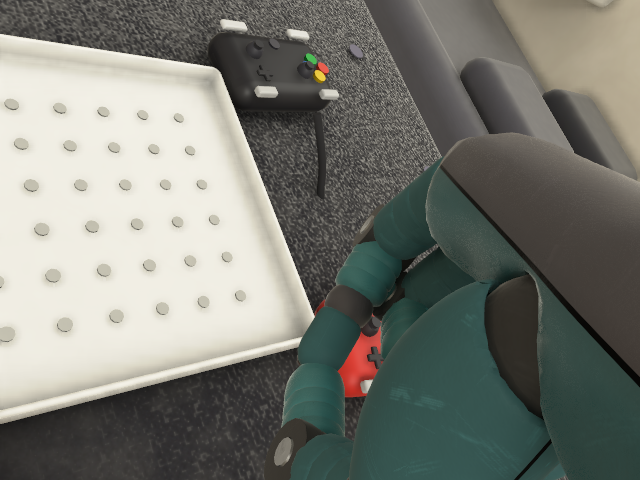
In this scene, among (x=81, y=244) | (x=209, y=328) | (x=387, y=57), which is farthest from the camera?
(x=387, y=57)

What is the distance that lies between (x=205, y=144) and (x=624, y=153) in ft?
7.142

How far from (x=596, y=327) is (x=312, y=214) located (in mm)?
645

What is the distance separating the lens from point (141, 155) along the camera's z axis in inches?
23.21

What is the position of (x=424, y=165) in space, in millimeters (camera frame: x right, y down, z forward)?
(169, -120, 920)

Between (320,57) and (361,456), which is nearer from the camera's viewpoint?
(361,456)

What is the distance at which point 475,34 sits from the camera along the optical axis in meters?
2.386

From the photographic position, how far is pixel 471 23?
2419mm

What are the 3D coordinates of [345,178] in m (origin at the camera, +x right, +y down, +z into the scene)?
(0.035, -0.084, 0.781)

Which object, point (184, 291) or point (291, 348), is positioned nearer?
point (184, 291)

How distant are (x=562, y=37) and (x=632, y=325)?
279.1 cm

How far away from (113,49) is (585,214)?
65.8cm

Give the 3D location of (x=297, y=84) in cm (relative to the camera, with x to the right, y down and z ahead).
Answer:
(-2.9, -20.1, 73.4)

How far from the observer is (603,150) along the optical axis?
2183mm

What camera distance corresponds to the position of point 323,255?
68.5 cm

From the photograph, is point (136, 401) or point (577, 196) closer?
point (577, 196)

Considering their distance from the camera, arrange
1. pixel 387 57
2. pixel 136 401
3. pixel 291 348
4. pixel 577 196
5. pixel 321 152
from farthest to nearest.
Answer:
pixel 387 57 > pixel 321 152 > pixel 291 348 > pixel 136 401 > pixel 577 196

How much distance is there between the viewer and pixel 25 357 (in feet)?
1.425

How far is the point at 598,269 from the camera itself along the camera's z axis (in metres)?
0.069

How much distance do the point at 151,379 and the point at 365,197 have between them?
0.420m

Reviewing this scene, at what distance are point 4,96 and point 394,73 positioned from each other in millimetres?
660

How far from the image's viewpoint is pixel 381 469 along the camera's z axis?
9.0 cm

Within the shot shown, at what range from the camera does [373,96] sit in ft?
3.043
